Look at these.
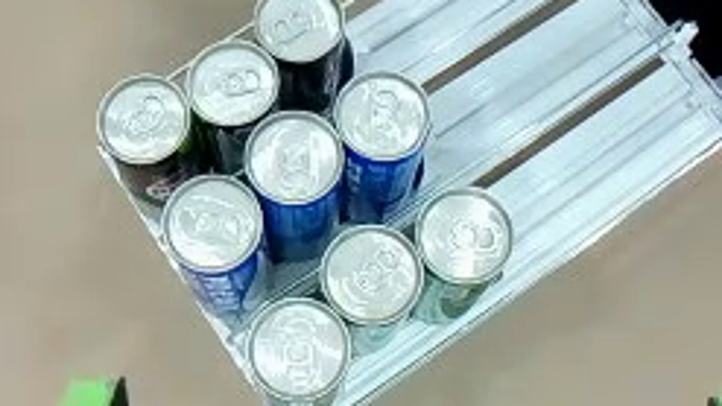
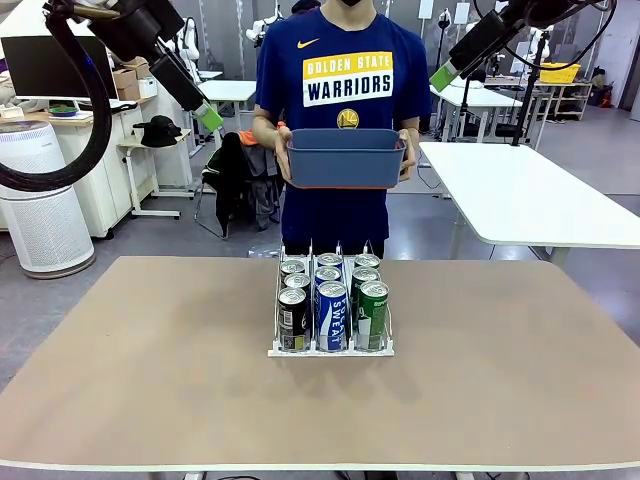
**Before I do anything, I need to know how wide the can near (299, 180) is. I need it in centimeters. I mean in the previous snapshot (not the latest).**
About 4.5 centimeters

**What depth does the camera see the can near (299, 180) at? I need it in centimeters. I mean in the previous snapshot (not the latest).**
About 54.0 centimeters

